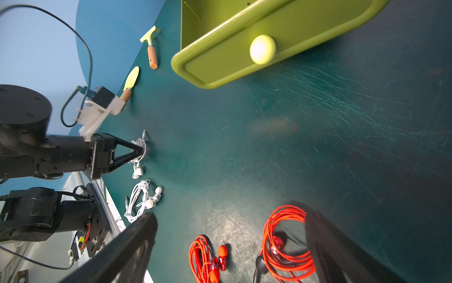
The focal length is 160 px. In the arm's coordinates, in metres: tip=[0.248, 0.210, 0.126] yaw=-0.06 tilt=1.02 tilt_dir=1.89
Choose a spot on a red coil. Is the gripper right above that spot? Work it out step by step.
Red coil: pixel (286, 235)
Going straight down, the gripper lands at: (276, 221)
Gap right in the picture ~ 0.007 m
Gap up in the picture ~ -0.013 m
Picture right, in the arm's axes = (cos(yaw), sin(yaw)) = (cos(-0.06), sin(-0.06)) = (0.998, -0.060)
Picture up, in the arm's axes = (-sin(yaw), cos(yaw)) = (0.060, 0.998)
Move = gap right * picture right + gap up * picture up = 0.007 * (0.998, -0.060) + (-0.013) * (0.060, 0.998) = (0.006, -0.013) m
Goal = tip + move = (0.248, 0.210) + (0.006, -0.013) = (0.254, 0.197) m
Distance to move = sqrt(0.006**2 + (-0.013)**2) = 0.014 m
Lined up (within 0.02 m)? 0.014 < 0.02, so yes
